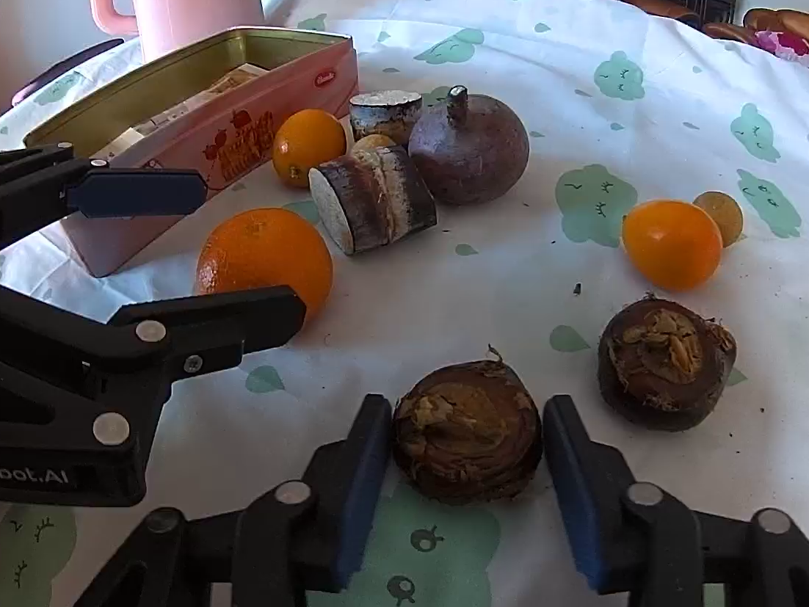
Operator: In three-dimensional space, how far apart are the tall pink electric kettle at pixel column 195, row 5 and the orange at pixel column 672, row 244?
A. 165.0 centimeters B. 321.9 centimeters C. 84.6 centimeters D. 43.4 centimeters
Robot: D
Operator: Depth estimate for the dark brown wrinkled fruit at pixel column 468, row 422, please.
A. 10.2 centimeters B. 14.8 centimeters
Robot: A
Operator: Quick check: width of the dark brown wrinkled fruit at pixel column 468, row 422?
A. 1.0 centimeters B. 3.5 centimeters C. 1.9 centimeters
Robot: B
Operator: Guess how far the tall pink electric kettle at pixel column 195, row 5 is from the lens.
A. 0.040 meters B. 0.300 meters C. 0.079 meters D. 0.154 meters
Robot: B
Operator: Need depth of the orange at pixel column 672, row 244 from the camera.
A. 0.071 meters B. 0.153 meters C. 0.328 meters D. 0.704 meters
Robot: B
